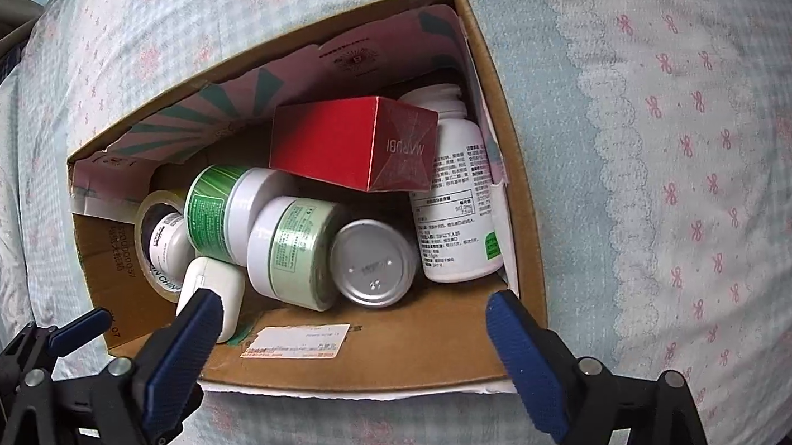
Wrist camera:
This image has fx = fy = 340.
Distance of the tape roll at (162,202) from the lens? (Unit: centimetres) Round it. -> Looks like 25 centimetres.
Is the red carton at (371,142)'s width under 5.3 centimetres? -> Yep.
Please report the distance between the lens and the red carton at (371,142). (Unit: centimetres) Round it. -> It's about 14 centimetres away.
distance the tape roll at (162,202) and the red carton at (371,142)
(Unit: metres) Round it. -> Around 0.19 metres.
